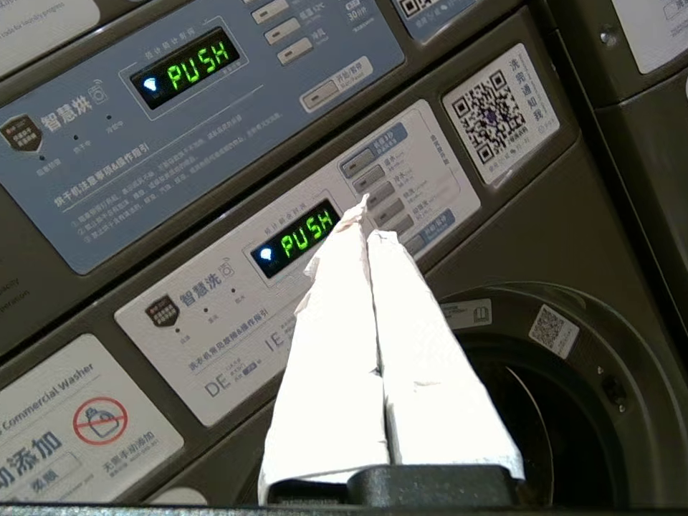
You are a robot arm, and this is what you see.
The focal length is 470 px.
Input: Estimate the real-world distance between the dryer panel at (178, 77) and pixel (268, 149).
Output: 7.3cm
Input: Estimate the real-world distance between pixel (431, 32) and pixel (628, 77).
Output: 22.1cm
Input: Estimate the real-world distance between pixel (668, 154) and pixel (466, 166).
Output: 23.8cm
Input: Estimate the real-world distance between pixel (454, 229) and pixel (542, 168).
Output: 11.5cm
Input: Quick one: pixel (268, 149) or pixel (668, 154), which is farther out from the camera?
Output: pixel (668, 154)
Input: Tell me if the dryer panel at (178, 77) is farther away than pixel (542, 168). True or false?
Output: false
Input: Is pixel (454, 229) or is pixel (628, 77) the farther one from the camera?
Output: pixel (628, 77)
Input: How far away from the viewer does pixel (466, 166) sit?
Output: 40.1cm
